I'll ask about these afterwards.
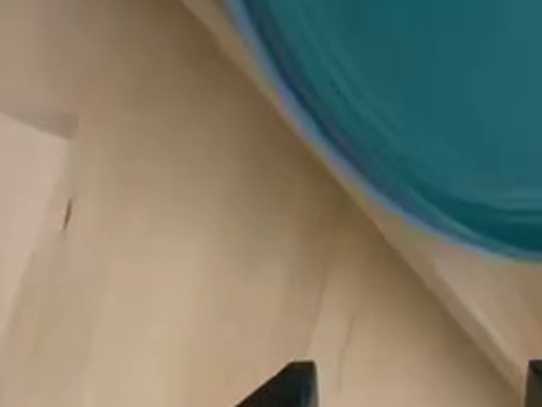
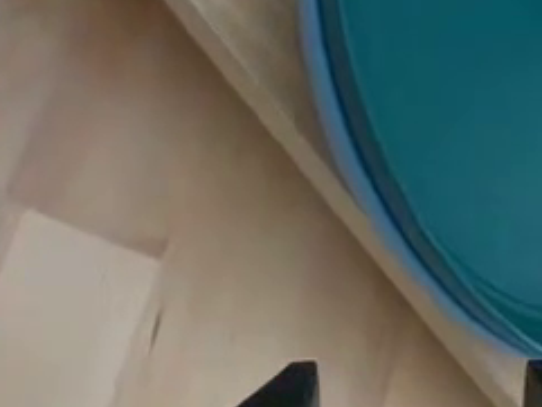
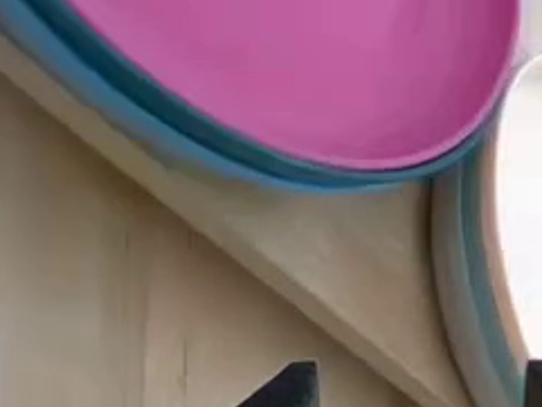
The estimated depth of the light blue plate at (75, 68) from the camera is 0.150 meters.
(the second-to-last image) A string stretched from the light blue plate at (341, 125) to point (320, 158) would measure 0.033 meters.
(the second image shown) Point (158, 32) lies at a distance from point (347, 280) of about 0.101 meters.
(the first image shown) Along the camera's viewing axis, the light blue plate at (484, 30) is 0.199 meters out.
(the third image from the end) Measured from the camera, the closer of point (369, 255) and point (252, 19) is point (252, 19).
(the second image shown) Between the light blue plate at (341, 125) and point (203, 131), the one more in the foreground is the light blue plate at (341, 125).
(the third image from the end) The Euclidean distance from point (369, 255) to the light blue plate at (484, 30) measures 0.091 meters.
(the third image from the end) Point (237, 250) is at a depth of 0.235 meters.
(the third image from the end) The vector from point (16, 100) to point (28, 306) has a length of 0.056 meters.
